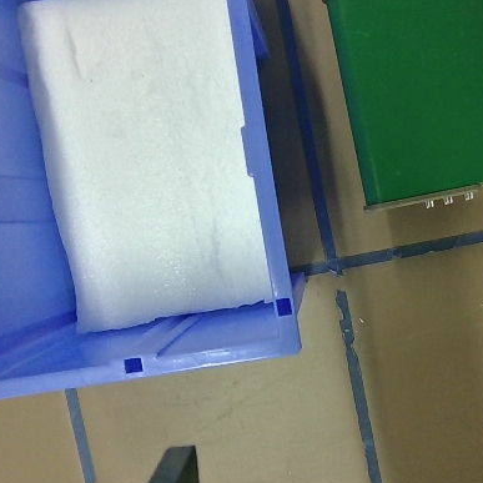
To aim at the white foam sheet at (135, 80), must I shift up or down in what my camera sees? Up, in its own frame.
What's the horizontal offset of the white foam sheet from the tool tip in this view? Should be 16.0 cm left.
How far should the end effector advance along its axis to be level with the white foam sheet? The white foam sheet is 30.1 cm ahead.
